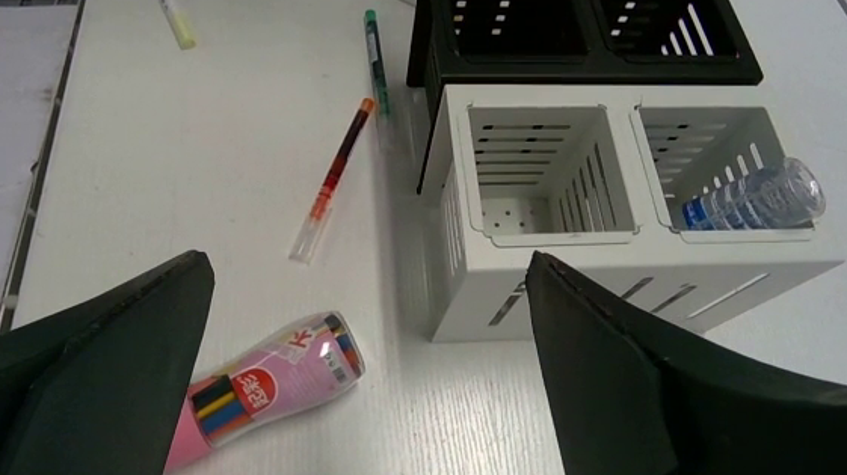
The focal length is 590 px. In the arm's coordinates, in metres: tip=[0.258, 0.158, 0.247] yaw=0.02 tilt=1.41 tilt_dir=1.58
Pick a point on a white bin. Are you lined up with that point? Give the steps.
White bin: pixel (695, 109)
Spot straight below the gripper: (348, 426)
Offset right in the image: about 0.180 m
Offset up in the image: about 0.147 m
Image right, in the arm's axes = (cos(yaw), sin(yaw)) = (cos(0.02), sin(0.02)) = (1.000, 0.020)
Image up, in the arm's axes = (-sin(yaw), cos(yaw)) = (-0.020, 1.000)
Move = offset right * image right + offset up * image up = 0.180 * (1.000, 0.020) + 0.147 * (-0.020, 1.000) = (0.177, 0.151) m
New position = tip + move = (0.258, 0.158) + (0.177, 0.151) = (0.435, 0.309) m
Distance to move = sqrt(0.177^2 + 0.151^2) = 0.233 m
Lined up (within 0.02 m)? 0.233 >= 0.02, so no
